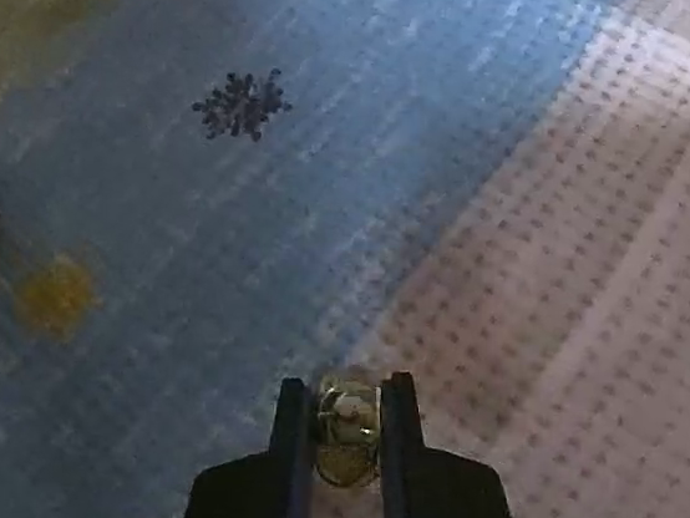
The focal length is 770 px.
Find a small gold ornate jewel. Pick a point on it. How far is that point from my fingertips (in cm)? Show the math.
Where the fingertips would meet: pixel (363, 433), depth ≈ 12.9 cm
Small gold ornate jewel: pixel (346, 425), depth ≈ 12.0 cm
Forward = object depth − fingertip depth = 12.0 − 12.9 = -0.9 cm
Right of the fingertips ≈ -0.3 cm
Down from the fingertips ≈ -0.4 cm
Total distance = √(forward² + right² + down²) = √((-0.9)² + (-0.3)² + (-0.4)²) = 1.0 cm
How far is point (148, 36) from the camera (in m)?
0.182
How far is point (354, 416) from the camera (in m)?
0.120
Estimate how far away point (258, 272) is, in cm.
14.5
